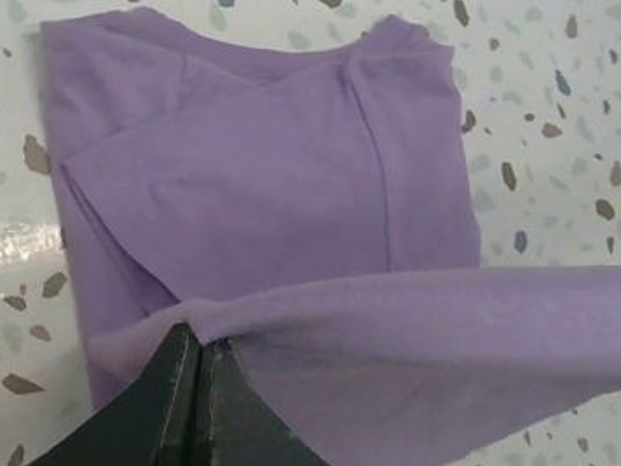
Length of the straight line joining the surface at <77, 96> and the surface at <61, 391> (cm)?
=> 14.3
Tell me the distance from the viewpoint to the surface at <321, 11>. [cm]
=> 42.1
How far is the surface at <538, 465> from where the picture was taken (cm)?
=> 44.8
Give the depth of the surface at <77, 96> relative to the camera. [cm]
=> 32.7
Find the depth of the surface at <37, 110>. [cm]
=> 31.8
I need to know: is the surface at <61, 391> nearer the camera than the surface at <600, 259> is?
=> yep
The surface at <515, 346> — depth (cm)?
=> 17.1
